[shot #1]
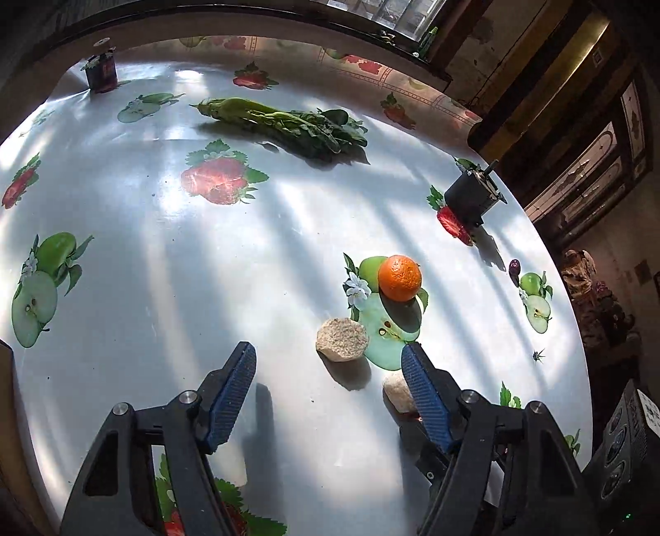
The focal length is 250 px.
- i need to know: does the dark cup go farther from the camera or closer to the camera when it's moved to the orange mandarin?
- closer
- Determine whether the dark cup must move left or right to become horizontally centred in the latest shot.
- left
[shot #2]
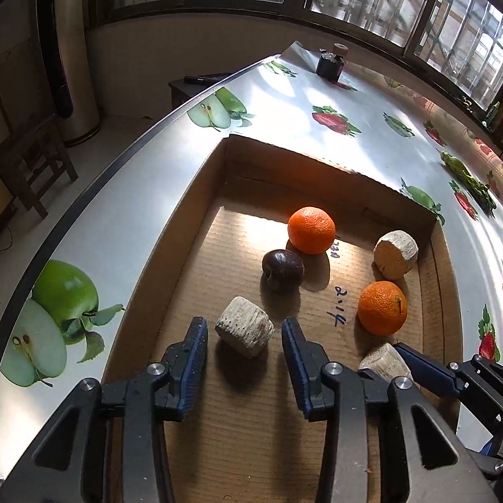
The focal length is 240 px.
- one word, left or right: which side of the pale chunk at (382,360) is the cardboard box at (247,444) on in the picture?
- left
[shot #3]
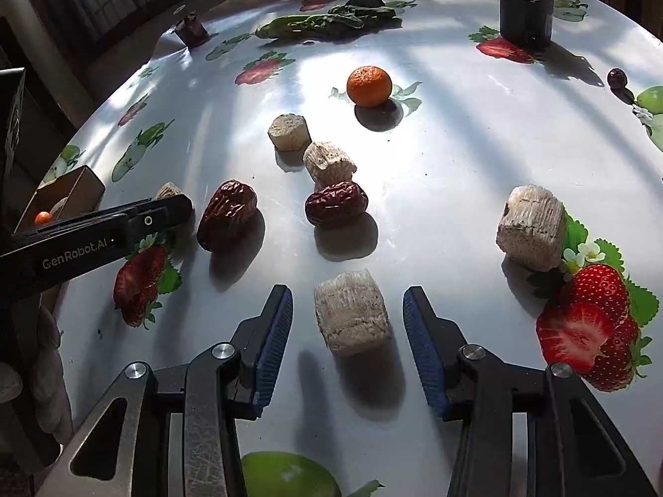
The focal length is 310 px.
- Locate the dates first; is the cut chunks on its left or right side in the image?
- right
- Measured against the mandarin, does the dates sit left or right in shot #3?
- left
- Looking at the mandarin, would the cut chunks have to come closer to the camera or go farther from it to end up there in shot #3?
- farther
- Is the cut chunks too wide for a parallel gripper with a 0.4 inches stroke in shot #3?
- yes
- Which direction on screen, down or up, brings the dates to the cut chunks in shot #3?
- down
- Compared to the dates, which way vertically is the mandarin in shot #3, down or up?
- up
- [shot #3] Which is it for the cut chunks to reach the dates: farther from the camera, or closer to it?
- farther
